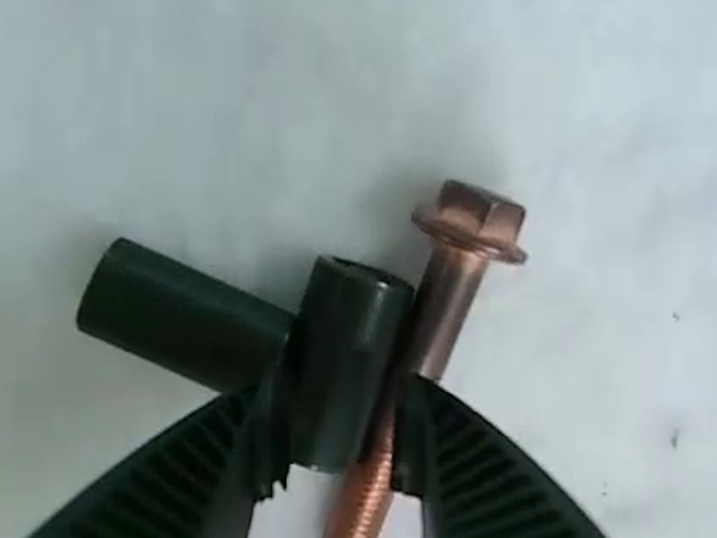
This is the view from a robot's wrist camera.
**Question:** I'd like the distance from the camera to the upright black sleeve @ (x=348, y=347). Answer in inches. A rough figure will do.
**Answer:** It's 5 in away.

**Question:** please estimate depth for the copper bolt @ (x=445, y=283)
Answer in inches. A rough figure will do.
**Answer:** Roughly 5 in from the viewpoint.

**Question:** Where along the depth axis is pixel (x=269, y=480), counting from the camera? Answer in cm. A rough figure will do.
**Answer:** 12 cm or so.

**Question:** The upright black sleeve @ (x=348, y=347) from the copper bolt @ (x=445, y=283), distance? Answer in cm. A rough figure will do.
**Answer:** Roughly 2 cm in a straight line.

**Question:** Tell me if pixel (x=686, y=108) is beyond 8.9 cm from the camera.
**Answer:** Yes.

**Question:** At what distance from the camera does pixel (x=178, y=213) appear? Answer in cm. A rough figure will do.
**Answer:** It's roughly 14 cm from the lens.

